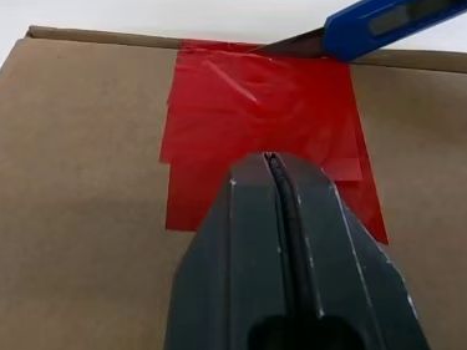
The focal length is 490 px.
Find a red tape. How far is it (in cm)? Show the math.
Position in the image: (238, 104)
Edge pixels: (165, 134), (365, 146)
Apparent size = sqrt((365 - 165)^2 + (146 - 134)^2) = 200 px
Actual size: about 4.6 cm
Depth = focal length * actual size / apparent size = 490 * 4.6 / 200 = 11.3 cm
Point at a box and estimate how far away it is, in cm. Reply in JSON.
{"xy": [10, 313], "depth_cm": 8.3}
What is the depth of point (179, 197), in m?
0.102
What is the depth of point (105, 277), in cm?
8.9
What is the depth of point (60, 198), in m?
0.101
